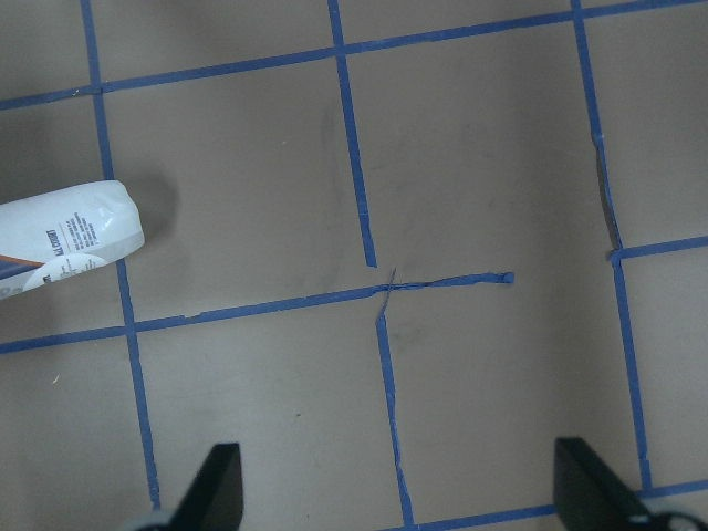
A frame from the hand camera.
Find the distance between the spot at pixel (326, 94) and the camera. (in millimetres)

It's about 506 mm away.

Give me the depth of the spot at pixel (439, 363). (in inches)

19.8 in from the camera.

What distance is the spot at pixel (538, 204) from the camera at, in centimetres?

I'd say 50.4 cm.

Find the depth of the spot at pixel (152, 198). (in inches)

Its depth is about 20.0 in.

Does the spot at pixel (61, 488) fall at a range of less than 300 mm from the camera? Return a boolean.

false

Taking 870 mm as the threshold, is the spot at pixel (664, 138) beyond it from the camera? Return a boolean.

false

